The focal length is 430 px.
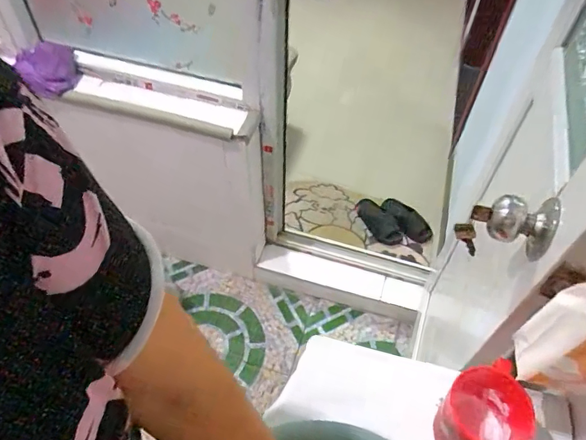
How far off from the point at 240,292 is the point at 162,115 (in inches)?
25.29

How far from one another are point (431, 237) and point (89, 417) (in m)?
1.592

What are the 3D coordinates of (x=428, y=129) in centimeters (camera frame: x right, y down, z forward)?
(46.0, -30.7, 142.3)

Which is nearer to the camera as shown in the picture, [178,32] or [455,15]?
[455,15]

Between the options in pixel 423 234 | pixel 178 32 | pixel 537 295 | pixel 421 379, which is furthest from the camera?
pixel 423 234

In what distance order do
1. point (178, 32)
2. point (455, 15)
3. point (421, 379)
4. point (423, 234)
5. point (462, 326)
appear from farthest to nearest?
1. point (423, 234)
2. point (462, 326)
3. point (178, 32)
4. point (455, 15)
5. point (421, 379)

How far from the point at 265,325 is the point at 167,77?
800 millimetres

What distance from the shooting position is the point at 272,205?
53.68 inches

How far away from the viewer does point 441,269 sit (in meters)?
1.340

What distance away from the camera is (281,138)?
1.236 metres

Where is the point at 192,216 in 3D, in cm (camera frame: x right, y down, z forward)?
(-32.4, -1.2, 140.2)

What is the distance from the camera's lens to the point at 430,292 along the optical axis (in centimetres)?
134.5

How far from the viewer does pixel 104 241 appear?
246 millimetres

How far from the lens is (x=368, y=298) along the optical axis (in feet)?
4.515

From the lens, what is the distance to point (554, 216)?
44.3cm

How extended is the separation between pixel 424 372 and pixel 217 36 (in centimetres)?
86.2

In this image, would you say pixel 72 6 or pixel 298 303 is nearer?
pixel 72 6

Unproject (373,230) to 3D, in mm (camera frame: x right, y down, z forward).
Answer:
(333, 45, 1744)

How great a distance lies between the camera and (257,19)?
93.1 cm

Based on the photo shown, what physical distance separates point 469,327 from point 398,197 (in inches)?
25.02

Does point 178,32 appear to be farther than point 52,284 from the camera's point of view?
Yes

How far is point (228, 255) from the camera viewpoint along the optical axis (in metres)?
1.454

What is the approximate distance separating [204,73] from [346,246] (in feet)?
2.297
